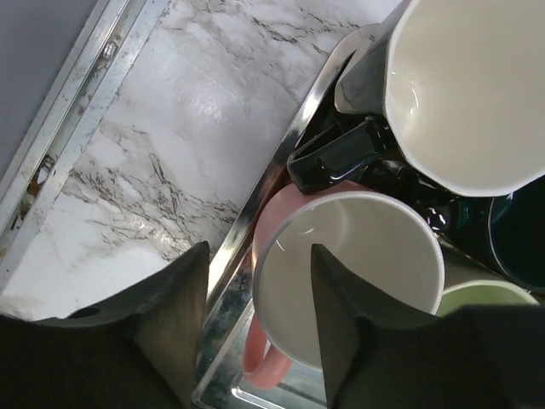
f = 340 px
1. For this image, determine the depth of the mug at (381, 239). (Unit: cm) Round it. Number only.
18
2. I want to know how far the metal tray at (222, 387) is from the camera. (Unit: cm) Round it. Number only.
26
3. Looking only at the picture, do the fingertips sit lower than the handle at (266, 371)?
no
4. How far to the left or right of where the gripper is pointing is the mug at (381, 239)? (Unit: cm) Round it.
right 6
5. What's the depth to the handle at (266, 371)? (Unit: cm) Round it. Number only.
16
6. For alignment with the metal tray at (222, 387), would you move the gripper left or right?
left
